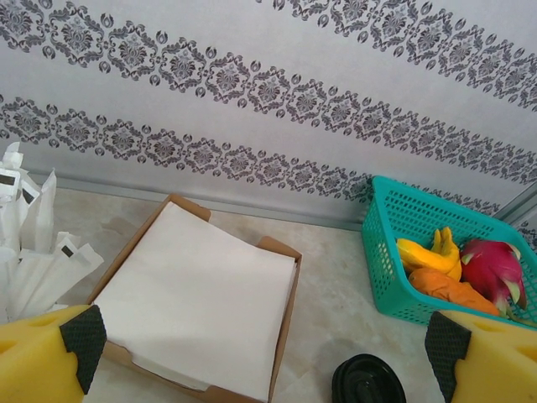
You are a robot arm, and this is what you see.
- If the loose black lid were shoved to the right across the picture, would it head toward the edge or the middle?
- the edge
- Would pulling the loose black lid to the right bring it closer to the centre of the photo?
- no
